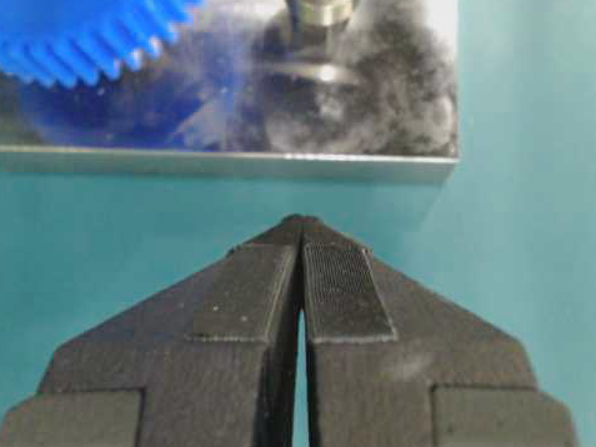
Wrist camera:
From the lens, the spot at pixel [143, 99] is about 25 centimetres away.
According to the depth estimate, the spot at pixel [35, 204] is 27 centimetres from the camera.
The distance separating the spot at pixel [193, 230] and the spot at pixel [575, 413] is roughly 14 centimetres.
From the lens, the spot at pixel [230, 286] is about 11 centimetres away.
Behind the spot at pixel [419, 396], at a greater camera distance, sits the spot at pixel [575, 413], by 17 centimetres.
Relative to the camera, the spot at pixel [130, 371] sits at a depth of 9 centimetres.
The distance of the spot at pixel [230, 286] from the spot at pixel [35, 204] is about 18 centimetres.
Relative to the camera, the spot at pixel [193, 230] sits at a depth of 27 centimetres.
